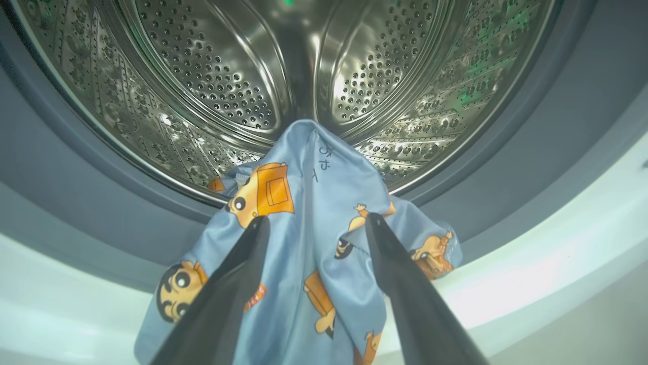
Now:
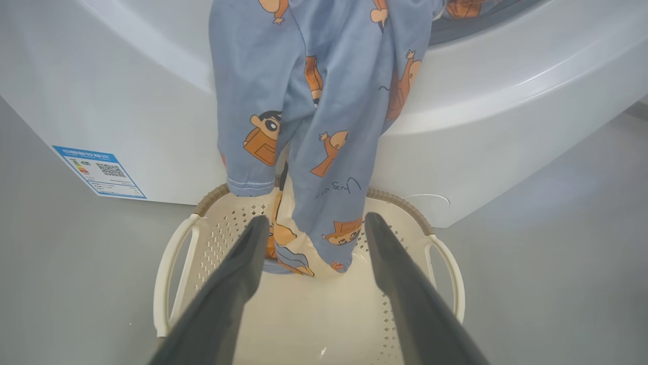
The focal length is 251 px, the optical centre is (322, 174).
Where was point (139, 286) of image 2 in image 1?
out of view
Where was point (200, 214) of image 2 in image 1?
out of view
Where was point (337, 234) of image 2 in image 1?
out of view
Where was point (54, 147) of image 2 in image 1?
out of view
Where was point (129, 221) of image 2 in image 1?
out of view
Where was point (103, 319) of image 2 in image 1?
out of view
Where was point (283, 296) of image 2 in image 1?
out of view
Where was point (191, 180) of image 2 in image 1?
out of view
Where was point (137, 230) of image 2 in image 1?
out of view
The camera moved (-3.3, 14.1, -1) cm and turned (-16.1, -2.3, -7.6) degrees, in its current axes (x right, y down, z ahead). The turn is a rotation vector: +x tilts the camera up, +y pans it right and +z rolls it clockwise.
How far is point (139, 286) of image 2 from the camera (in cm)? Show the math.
Same point in image 1: out of view, so can't triangulate
Depth: about 33.6 cm
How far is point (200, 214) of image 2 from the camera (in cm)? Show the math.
Same point in image 1: out of view, so can't triangulate
Depth: about 25.6 cm
